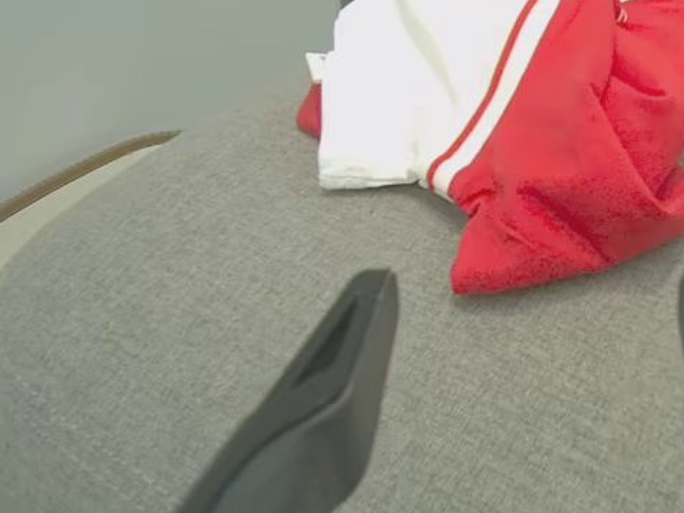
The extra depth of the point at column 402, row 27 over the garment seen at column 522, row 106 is 2.8 inches.
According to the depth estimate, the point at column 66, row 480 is 9.5 inches from the camera.
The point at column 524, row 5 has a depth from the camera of 10.4 inches.
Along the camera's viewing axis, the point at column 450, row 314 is 8.7 inches out.
